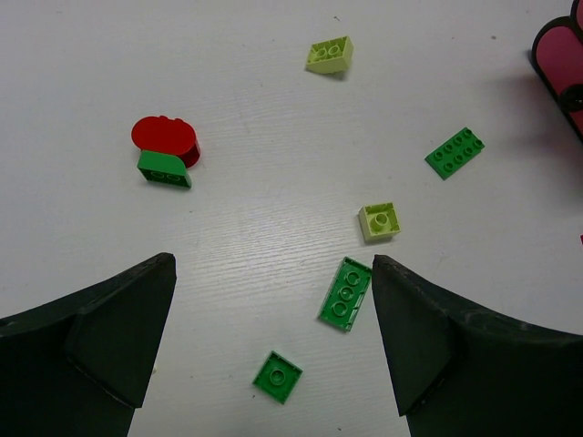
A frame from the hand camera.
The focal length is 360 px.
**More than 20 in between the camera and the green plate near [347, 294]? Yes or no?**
no

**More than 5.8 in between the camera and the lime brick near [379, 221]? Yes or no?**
yes

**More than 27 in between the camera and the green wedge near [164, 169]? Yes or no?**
no

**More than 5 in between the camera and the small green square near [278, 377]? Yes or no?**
yes

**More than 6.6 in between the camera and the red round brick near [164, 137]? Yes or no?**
yes

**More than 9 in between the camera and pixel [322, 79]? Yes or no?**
yes

